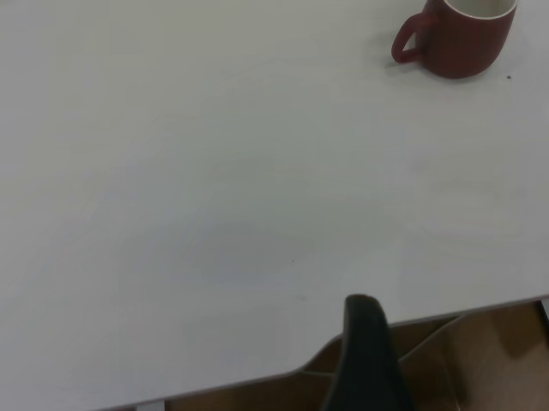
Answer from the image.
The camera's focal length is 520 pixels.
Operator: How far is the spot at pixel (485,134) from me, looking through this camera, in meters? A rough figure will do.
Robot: 0.55m
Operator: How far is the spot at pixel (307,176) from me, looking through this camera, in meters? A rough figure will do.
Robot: 0.53m
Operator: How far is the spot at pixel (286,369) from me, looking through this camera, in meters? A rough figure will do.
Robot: 0.45m
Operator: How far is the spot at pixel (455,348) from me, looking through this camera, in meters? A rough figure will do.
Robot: 1.21m
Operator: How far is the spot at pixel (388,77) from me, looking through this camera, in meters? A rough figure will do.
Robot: 0.58m
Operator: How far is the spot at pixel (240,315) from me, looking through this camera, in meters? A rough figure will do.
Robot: 0.47m
